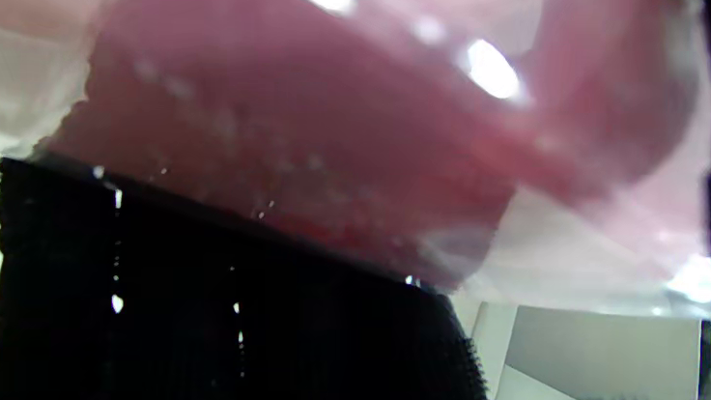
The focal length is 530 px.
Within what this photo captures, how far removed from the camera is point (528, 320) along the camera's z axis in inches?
29.77

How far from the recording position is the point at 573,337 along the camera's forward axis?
0.801 metres

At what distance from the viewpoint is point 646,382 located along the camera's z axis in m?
0.884

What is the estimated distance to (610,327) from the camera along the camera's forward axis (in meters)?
0.852

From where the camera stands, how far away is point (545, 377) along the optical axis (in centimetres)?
76.5

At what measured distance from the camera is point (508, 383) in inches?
29.05

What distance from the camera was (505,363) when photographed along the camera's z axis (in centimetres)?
73.8
